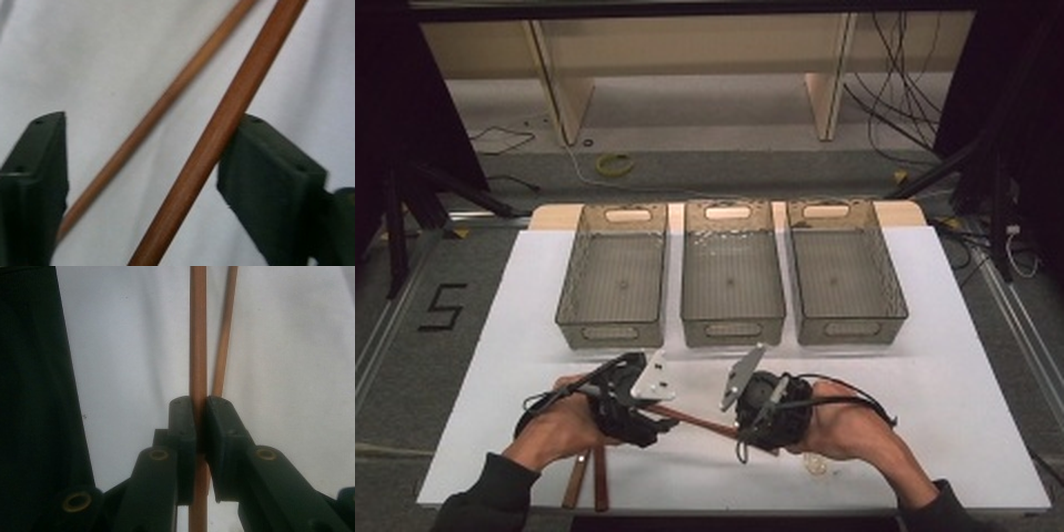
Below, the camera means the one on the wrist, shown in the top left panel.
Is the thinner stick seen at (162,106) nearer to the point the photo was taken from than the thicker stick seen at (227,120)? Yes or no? No
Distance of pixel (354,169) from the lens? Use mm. Pixel (354,169) sits about 165 millimeters away.
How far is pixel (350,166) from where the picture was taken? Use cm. 16.5 centimeters or so.
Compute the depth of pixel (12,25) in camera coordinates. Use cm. It's 18.2 centimeters away.
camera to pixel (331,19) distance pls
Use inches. Roughly 7.0 inches from the viewpoint.
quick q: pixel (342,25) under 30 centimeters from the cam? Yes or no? Yes
